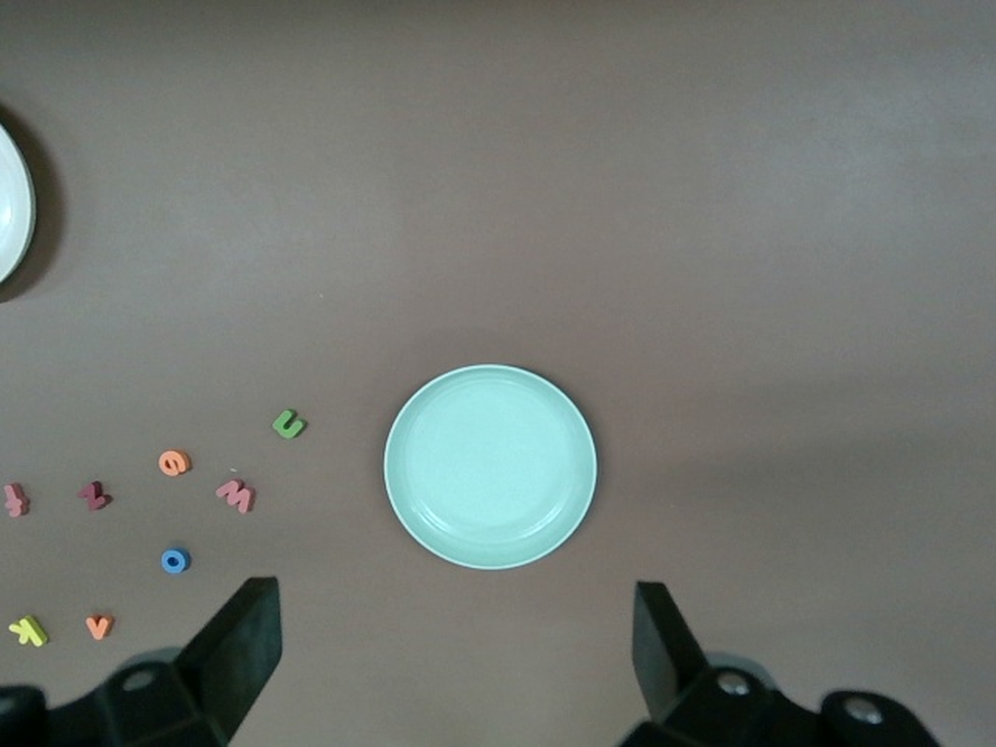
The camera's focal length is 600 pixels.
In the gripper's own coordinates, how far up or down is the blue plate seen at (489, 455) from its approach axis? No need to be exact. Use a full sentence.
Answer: The up/down offset of the blue plate seen at (489, 455) from the tool axis, in the gripper's frame, is 64 mm down.
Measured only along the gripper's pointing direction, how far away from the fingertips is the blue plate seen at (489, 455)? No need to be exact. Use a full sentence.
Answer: The approach depth from the fingertips to the blue plate seen at (489, 455) is about 412 mm.
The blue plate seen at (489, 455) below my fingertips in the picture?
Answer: No.
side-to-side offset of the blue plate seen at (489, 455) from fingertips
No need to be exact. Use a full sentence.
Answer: The left/right gap between the gripper fingers and the blue plate seen at (489, 455) measures 3 mm to the right.
